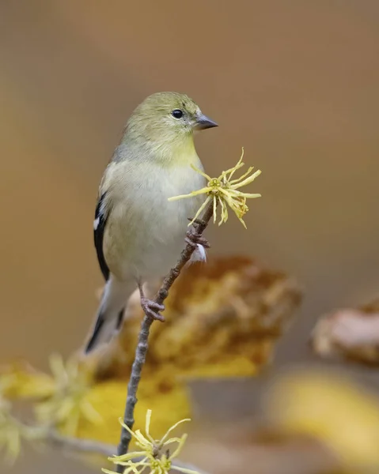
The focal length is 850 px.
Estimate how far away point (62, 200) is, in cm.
51.4
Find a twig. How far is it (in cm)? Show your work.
Position in the image: (145, 334)
Edges: (117, 469), (207, 206)
Size in the image = sqrt((207 - 117)^2 + (469 - 206)^2) = 278 px
Real size: about 9.6 cm
Depth = focal length * real size / size in the image = 850 * 9.6 / 278 = 29.4 cm
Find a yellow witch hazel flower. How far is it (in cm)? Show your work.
Position in the image: (225, 193)
Edges: (168, 200), (260, 172)
Size in the image = sqrt((260 - 168)^2 + (200 - 172)^2) = 96 px
Real size: about 2.9 cm
Depth = focal length * real size / size in the image = 850 * 2.9 / 96 = 25.7 cm
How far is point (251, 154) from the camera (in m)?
0.513
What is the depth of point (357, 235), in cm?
51.1
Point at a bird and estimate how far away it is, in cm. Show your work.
Position in the image: (146, 205)
Edges: (106, 343), (177, 94)
Size in the image = sqrt((177 - 106)^2 + (343 - 94)^2) = 259 px
Real size: about 11.4 cm
Depth = focal length * real size / size in the image = 850 * 11.4 / 259 = 37.4 cm
